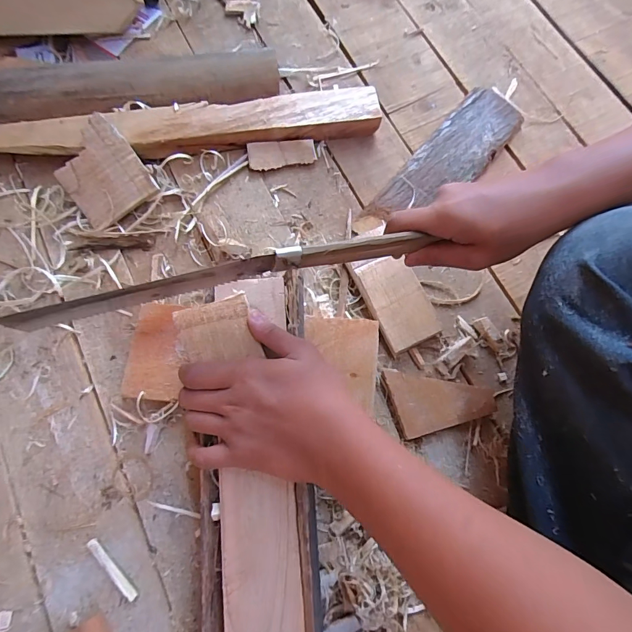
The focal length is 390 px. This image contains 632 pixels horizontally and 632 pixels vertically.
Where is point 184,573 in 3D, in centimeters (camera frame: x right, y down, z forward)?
(-11.5, 22.6, 34.1)

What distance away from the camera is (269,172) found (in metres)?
0.461

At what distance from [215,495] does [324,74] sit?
49.8 centimetres

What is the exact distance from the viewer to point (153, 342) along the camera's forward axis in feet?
1.250

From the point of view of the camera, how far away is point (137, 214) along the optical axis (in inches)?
17.42

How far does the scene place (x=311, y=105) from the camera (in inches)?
17.96

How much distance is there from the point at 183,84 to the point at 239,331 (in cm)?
34.0

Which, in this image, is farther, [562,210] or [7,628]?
[7,628]

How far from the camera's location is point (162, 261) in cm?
42.5

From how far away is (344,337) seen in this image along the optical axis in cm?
38.2

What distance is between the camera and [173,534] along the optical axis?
35.0cm

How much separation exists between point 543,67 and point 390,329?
431 mm

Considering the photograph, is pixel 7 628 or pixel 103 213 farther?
pixel 103 213

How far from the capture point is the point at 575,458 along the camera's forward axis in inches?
10.64

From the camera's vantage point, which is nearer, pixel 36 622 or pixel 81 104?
pixel 36 622

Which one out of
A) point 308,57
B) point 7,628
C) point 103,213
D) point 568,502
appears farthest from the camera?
point 308,57

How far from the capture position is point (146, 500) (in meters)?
0.355

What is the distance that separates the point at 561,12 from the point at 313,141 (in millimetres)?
427

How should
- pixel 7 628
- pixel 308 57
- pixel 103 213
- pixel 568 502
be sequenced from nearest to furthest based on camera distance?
1. pixel 568 502
2. pixel 7 628
3. pixel 103 213
4. pixel 308 57

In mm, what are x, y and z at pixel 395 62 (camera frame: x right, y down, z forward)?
(105, -337, 516)

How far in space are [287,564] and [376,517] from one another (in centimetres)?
11.0

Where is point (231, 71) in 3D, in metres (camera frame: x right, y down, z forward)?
(-0.103, -0.297, 0.474)

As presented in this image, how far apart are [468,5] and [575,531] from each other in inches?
25.56
